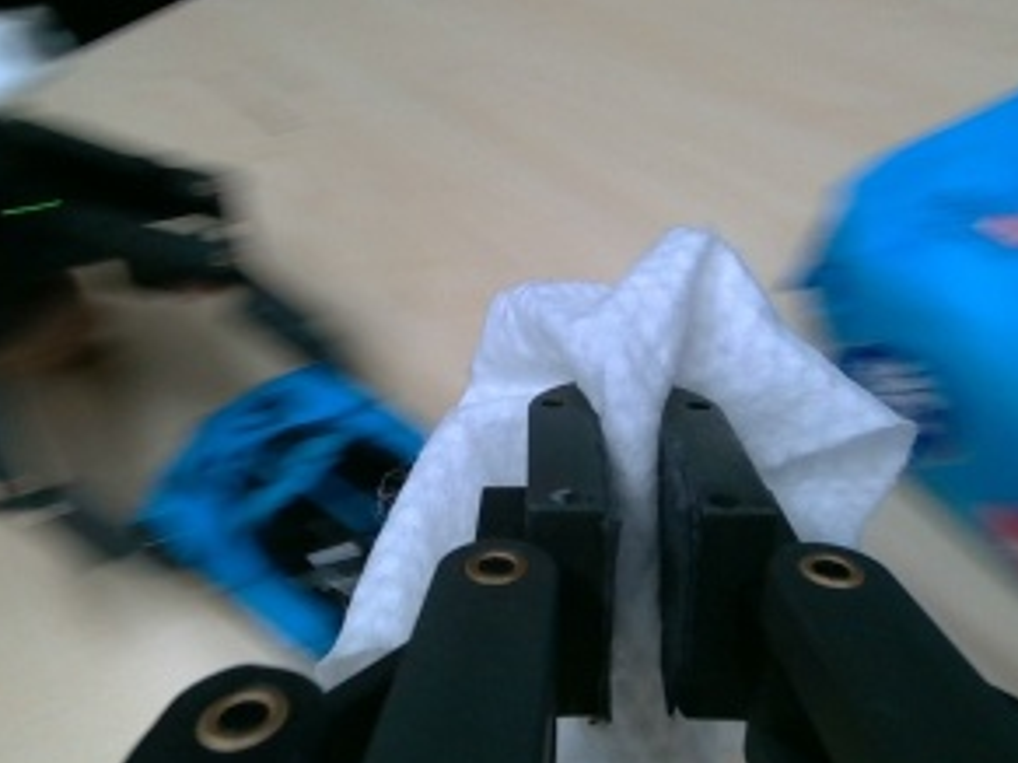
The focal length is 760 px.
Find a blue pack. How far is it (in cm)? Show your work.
Location: (271, 498)
Edges: (224, 591), (368, 393)
Size in pixels = √((368 - 224)² + (591 - 393)²) = 245 px
Actual size ≈ 6.4 cm
Distance from the camera = focal length · actual size / size in pixels = 760 · 6.4 / 245 = 19.9 cm
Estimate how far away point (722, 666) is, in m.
0.074
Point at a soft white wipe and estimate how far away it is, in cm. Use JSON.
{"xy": [683, 327], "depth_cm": 9.4}
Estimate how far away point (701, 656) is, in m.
0.074
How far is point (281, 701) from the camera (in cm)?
5.6
